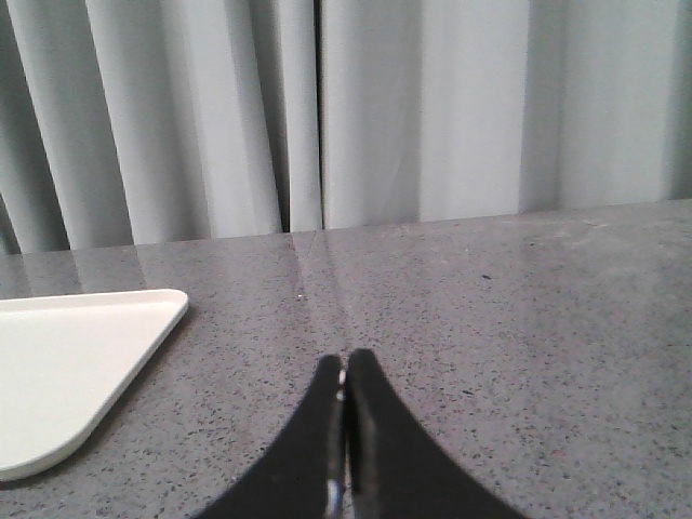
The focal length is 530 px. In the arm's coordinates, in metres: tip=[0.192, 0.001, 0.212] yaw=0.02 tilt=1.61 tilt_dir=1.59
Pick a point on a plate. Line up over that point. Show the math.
Plate: at (163, 314)
Spot straight below the gripper: below the picture
Offset right in the picture: about -0.171 m
Offset up in the picture: about 0.298 m
Picture right, in the arm's axes = (cos(yaw), sin(yaw)) = (cos(0.02), sin(0.02)) = (1.000, 0.020)
Picture up, in the arm's axes = (-sin(yaw), cos(yaw)) = (-0.020, 1.000)
Move = offset right * picture right + offset up * picture up = -0.171 * (1.000, 0.020) + 0.298 * (-0.020, 1.000) = (-0.177, 0.295) m
Goal = tip + move = (0.192, 0.001) + (-0.177, 0.295) = (0.015, 0.296) m
Length of the move = sqrt((-0.177)^2 + 0.295^2) = 0.344 m
Lined up before the move (within 0.02 m)? 0.344 >= 0.02, so no
